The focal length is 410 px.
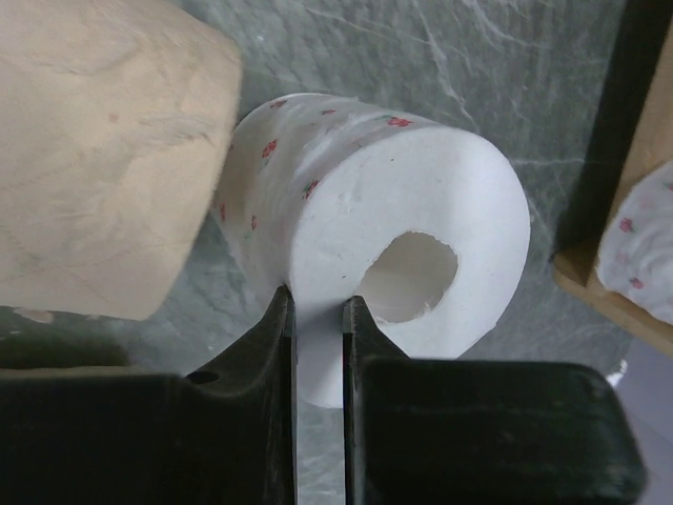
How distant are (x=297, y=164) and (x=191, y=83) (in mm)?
39

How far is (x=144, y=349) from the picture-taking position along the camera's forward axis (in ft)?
0.822

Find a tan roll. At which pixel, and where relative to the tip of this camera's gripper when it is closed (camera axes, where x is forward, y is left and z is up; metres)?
(105,158), offset (-0.046, 0.057, 0.040)

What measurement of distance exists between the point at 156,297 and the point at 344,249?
63mm

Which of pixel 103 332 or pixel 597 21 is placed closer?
pixel 103 332

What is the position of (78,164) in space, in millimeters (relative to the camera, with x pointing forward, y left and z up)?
(101, 66, 21)

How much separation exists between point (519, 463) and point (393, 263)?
13.8cm

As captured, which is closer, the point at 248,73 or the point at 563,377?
the point at 563,377

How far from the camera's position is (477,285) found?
6.09 inches

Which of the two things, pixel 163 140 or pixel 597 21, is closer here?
pixel 163 140

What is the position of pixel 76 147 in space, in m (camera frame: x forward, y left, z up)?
(0.100, 0.066, 0.025)

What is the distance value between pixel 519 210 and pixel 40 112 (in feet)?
0.477

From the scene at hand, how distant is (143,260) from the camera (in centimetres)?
12.1

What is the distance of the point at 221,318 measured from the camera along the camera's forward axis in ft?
0.865

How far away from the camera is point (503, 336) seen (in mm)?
424

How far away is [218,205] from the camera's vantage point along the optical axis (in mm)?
199

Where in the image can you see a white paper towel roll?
(389, 242)

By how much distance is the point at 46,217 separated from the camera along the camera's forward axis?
103 mm

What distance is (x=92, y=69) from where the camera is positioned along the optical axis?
0.099 meters
